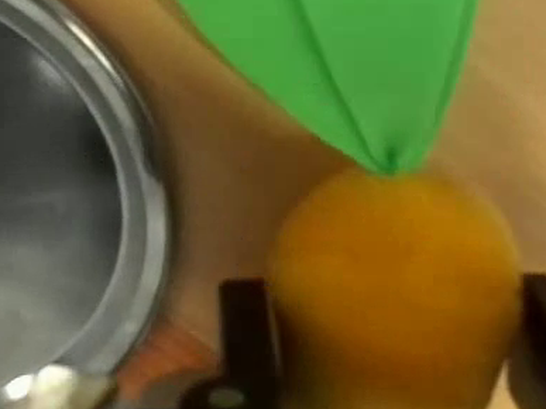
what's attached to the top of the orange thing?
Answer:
a green leaf-like piece
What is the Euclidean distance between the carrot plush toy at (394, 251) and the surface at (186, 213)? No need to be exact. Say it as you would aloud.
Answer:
Five centimetres
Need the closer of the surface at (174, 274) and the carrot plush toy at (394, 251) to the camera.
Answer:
The carrot plush toy at (394, 251)
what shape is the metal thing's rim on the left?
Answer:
round, curved like a circle
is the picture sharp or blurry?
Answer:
fairly blurry
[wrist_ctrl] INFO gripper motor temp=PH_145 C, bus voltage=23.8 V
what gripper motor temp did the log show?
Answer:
The gripper motor temp was PH_145 C.
